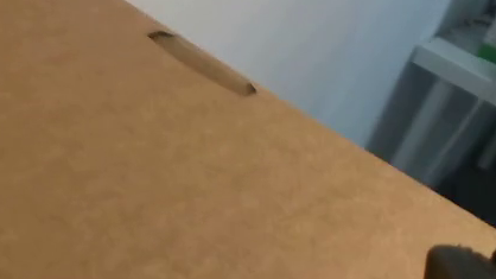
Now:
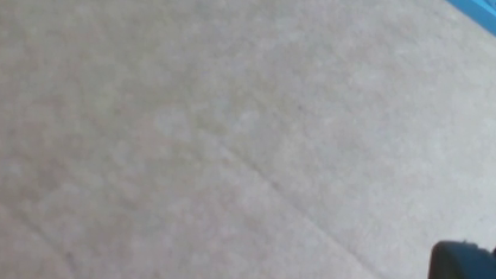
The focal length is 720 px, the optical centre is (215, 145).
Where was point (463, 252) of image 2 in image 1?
on the gripper
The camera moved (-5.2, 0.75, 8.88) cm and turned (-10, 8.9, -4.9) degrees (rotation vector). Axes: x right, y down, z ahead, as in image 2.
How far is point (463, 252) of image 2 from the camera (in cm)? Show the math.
Match in image 1: it moves with the camera, so can't triangulate
Depth by eye: about 11.3 cm
